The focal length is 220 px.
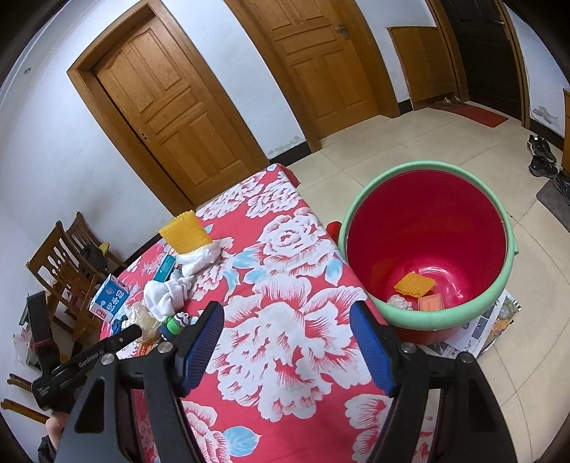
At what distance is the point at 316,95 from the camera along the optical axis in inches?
61.60

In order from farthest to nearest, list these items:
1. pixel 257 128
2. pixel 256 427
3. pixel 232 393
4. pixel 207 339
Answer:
1. pixel 257 128
2. pixel 232 393
3. pixel 256 427
4. pixel 207 339

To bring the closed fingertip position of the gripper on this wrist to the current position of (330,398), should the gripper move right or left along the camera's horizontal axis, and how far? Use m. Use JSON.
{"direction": "right", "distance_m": 0.033}

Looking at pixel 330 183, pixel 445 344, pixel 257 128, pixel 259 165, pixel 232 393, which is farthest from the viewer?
pixel 259 165

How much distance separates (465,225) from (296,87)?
70.77 inches

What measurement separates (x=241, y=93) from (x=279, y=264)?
1.578 metres

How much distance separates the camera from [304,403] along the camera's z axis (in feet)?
0.458

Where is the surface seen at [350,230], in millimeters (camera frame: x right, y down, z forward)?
(94, -24, 307)

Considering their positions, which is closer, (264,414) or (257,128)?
(264,414)

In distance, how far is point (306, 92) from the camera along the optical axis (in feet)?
5.034

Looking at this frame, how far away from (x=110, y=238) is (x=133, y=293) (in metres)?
1.998

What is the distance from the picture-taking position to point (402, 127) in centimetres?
141.3

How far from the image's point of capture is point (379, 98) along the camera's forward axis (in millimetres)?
1574

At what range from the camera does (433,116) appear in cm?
135.2

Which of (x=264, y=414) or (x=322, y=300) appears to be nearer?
(x=264, y=414)

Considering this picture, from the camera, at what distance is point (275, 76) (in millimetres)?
1249

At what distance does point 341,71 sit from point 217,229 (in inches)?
77.22

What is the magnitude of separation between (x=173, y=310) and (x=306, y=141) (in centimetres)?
172.5

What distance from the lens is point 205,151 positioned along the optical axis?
5.685ft

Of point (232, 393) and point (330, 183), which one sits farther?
point (330, 183)

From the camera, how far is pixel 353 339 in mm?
158

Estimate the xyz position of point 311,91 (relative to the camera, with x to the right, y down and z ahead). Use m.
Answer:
(0.221, -1.353, 1.532)

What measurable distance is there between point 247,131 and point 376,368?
173.9cm

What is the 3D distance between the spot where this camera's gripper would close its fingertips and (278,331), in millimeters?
79

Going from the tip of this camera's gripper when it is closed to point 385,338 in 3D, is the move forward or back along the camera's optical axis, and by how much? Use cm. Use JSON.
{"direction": "back", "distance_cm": 5.0}

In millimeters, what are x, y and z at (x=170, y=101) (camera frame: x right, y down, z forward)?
(-973, -1238, 1350)

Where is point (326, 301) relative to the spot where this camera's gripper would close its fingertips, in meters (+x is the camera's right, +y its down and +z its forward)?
(0.036, 0.012, 0.064)
